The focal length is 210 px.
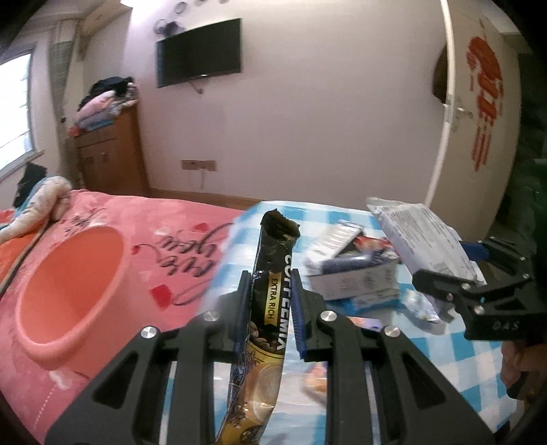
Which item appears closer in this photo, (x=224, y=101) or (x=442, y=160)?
(x=442, y=160)

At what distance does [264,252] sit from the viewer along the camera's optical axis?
0.399ft

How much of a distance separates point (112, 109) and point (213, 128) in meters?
0.906

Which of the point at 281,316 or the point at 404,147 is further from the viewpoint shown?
the point at 404,147

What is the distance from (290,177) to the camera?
1532 millimetres

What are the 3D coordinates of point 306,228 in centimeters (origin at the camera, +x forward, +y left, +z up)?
(46.1, -8.0, -1.0)

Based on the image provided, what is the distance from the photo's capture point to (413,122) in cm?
105.5

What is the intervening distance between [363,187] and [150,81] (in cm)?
197.3

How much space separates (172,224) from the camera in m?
0.648

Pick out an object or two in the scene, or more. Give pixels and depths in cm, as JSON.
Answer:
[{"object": "black-and-gold coffee sachet", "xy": [270, 274], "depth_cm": 11.4}]

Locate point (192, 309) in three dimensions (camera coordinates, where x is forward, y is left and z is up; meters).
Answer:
(0.400, 0.166, -0.183)

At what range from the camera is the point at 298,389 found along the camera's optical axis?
194mm

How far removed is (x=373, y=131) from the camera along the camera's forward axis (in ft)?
3.895

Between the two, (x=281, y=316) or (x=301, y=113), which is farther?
(x=301, y=113)

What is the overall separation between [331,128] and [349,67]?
457 millimetres

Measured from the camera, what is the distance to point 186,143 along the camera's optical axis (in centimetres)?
155.9

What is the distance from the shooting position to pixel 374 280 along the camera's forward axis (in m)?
0.266

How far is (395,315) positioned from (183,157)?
181.2cm
